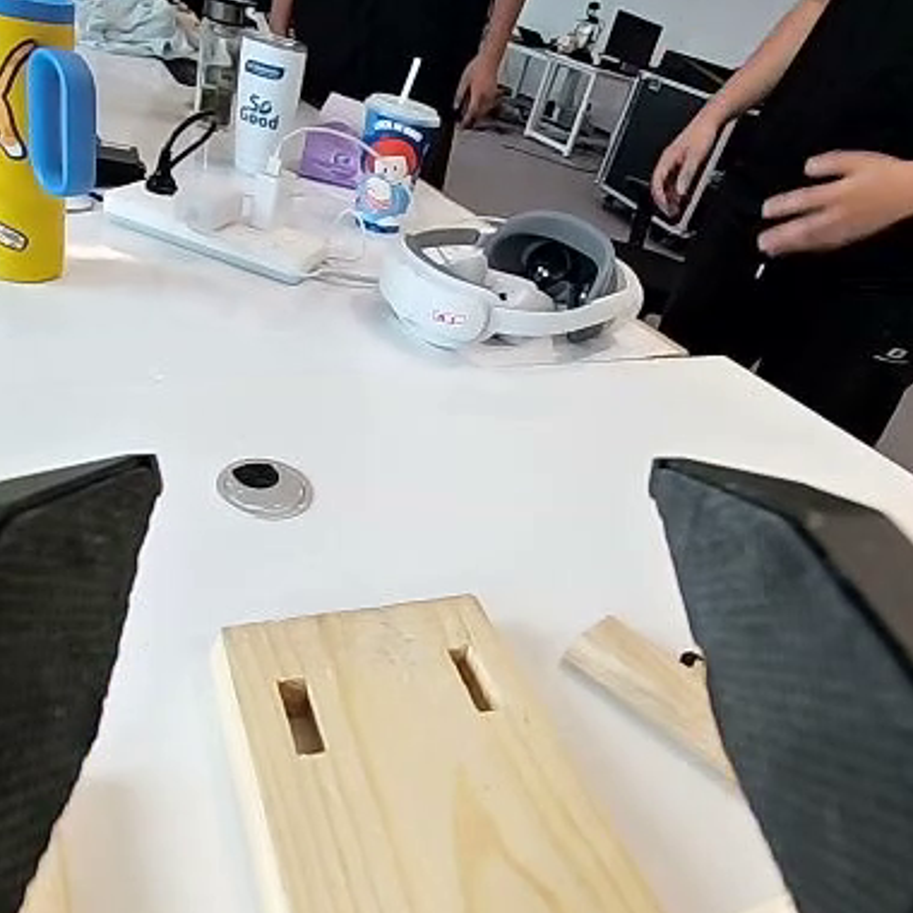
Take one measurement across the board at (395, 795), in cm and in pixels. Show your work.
Actual span: about 12.8 cm
Edges: (245, 817), (573, 770)
Span in the image = sqrt((573 - 245)^2 + (817 - 770)^2) = 331 px
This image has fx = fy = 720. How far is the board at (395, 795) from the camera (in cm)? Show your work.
Distance from the camera = focal length * actual span / span in the image = 720 * 12.8 / 331 = 27.8 cm
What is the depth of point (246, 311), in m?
0.591
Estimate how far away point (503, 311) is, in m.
0.625
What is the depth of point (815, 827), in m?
0.063
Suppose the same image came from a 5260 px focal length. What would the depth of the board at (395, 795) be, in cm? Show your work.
Distance from the camera = focal length * actual span / span in the image = 5260 * 12.8 / 331 = 203.4 cm
